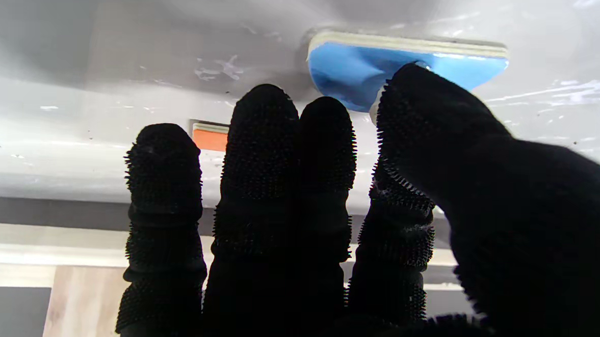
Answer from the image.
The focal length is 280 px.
Please compare the spot at (x=549, y=88) and the spot at (x=533, y=23) and say which is nearer to the camera. The spot at (x=533, y=23)
What depth does the camera see the spot at (x=84, y=146) at? A rough figure will do. 16 cm
Is the camera closer to the spot at (x=239, y=130) than to the spot at (x=429, y=27)? True or false? False
